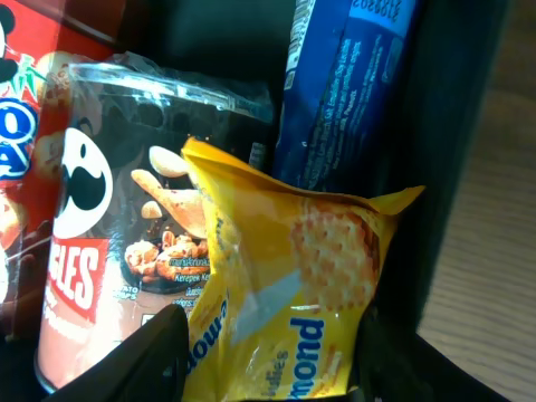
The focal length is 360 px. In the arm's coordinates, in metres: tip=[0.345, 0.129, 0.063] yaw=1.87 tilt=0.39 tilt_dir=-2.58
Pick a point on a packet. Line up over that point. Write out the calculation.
Packet: pixel (347, 38)
Going straight down, the gripper lands at: (268, 332)
Error right in the picture ≈ 0.022 m
Error up in the picture ≈ 0.084 m
Picture right, in the arm's axes = (cos(yaw), sin(yaw)) = (cos(1.87), sin(1.87)) = (-0.295, 0.956)
Picture up, in the arm's axes = (-sin(yaw), cos(yaw)) = (-0.956, -0.295)
Move = error right · picture right + error up · picture up = 0.022 · (-0.295, 0.956) + 0.084 · (-0.956, -0.295) = (-0.087, -0.004) m
New position = tip + move = (0.345, 0.129) + (-0.087, -0.004) = (0.258, 0.125) m
Distance to move = √((-0.087)² + (-0.004)²) = 0.087 m
Already lined up (within 0.02 m)? 0.087 ≥ 0.02, so no
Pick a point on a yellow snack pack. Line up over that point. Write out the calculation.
Yellow snack pack: pixel (298, 240)
Going straight down, the gripper lands at: (268, 332)
Error right in the picture ≈ 0.008 m
Error up in the picture ≈ 0.026 m
Picture right, in the arm's axes = (cos(yaw), sin(yaw)) = (cos(1.87), sin(1.87)) = (-0.295, 0.956)
Picture up, in the arm's axes = (-sin(yaw), cos(yaw)) = (-0.956, -0.295)
Move = error right · picture right + error up · picture up = 0.008 · (-0.295, 0.956) + 0.026 · (-0.956, -0.295) = (-0.027, 0.000) m
New position = tip + move = (0.345, 0.129) + (-0.027, 0.000) = (0.318, 0.129) m
Distance to move = √((-0.027)² + 0.000²) = 0.027 m
Already lined up (within 0.02 m)? 0.027 ≥ 0.02, so no
